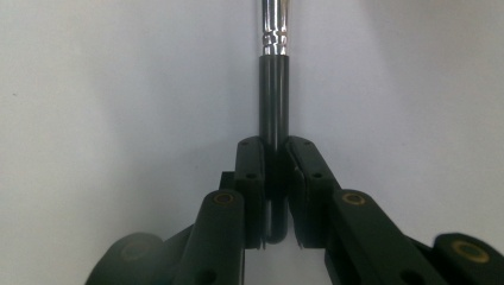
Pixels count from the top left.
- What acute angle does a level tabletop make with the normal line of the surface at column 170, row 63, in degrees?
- Roughly 90 deg
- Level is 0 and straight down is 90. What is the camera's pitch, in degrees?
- Roughly 85 deg
